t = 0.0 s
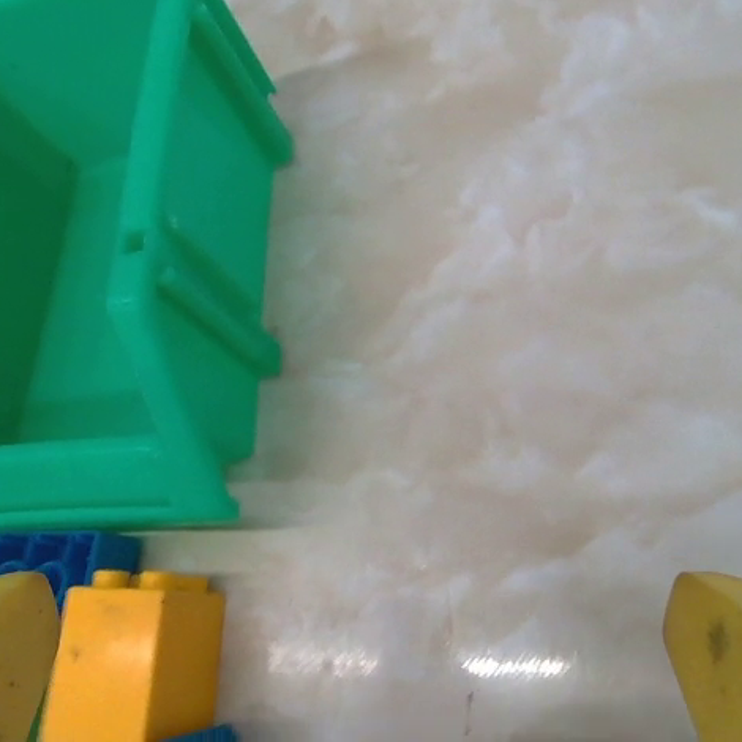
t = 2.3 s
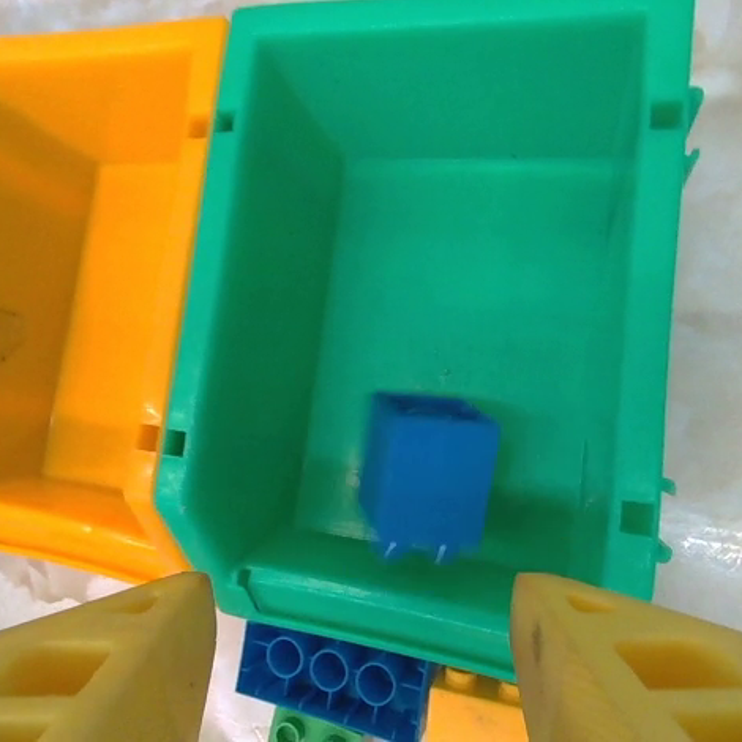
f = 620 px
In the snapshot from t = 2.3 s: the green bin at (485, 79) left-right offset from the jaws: 4 centimeters right
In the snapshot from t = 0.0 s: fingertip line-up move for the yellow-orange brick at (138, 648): 6 centimeters left, then 6 centimeters down
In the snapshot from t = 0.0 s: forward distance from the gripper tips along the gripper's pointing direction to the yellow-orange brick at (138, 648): 4 centimeters
